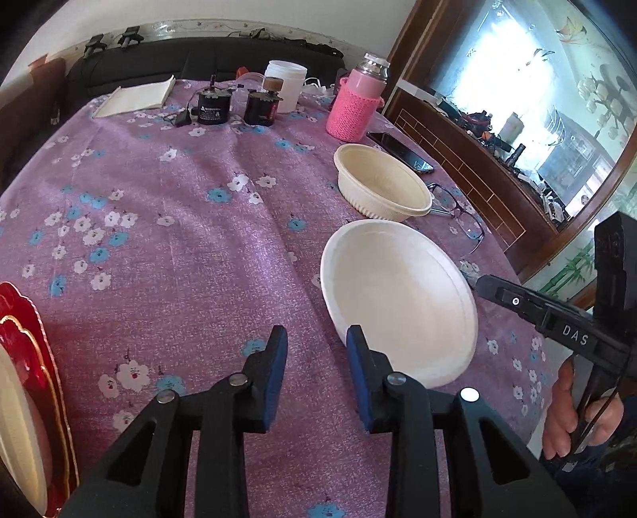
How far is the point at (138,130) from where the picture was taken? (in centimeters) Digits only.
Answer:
27.8
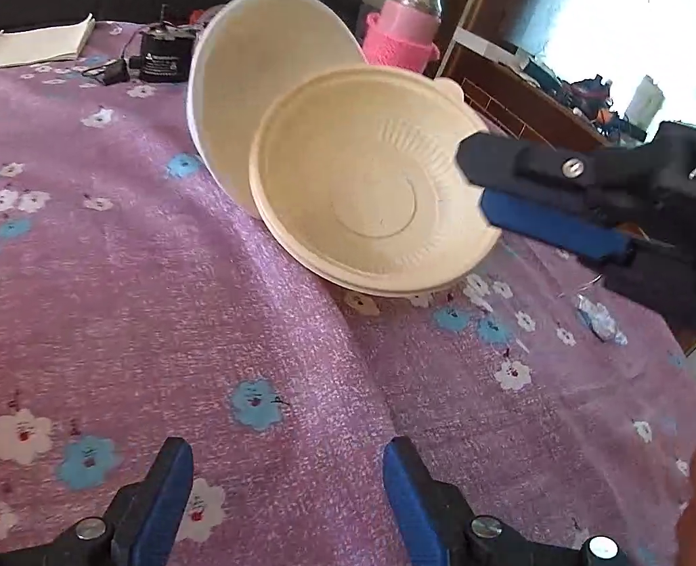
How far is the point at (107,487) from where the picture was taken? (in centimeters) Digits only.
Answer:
11.2
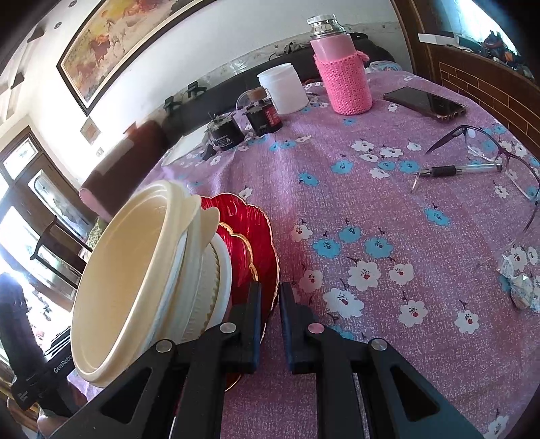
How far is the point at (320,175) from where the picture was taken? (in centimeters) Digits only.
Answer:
21.9
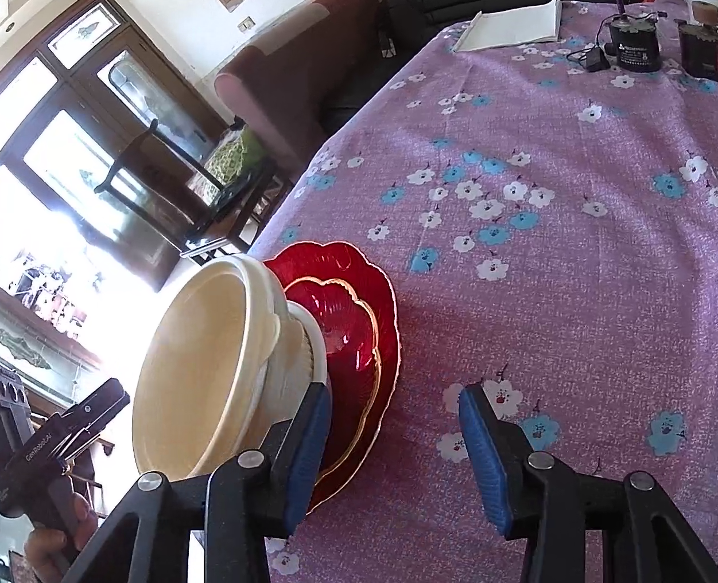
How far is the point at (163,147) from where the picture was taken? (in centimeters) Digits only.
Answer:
140.1
